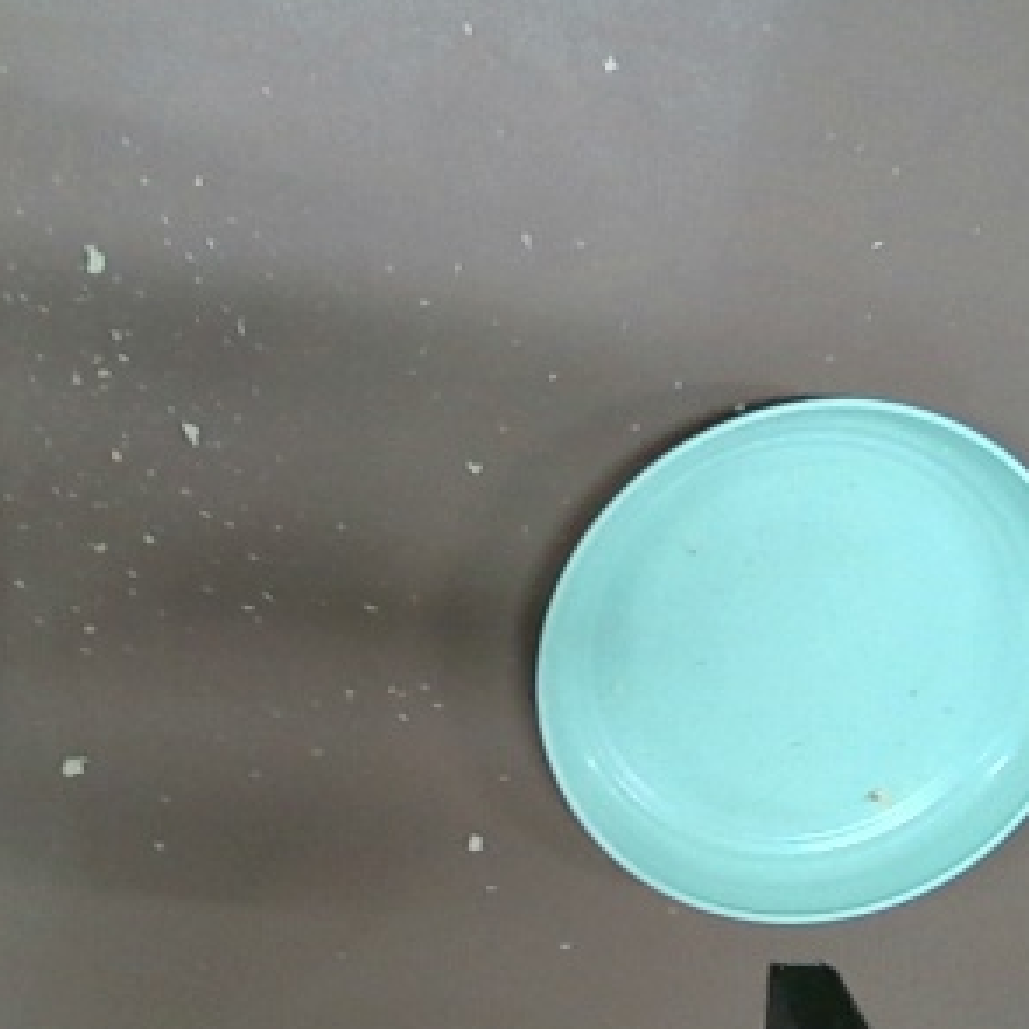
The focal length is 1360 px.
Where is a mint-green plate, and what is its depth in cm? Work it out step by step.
Pixel: (820, 642)
Edges: (618, 860), (1014, 464)
Size in pixels = √((1014 - 618)² + (860 - 464)²) = 560 px
Actual size ≈ 20.0 cm
Depth = focal length × actual size / size in pixels = 1360 × 20.0 / 560 = 48.6 cm
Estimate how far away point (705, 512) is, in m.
0.479
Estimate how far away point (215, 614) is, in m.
0.486
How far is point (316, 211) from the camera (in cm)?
45.1
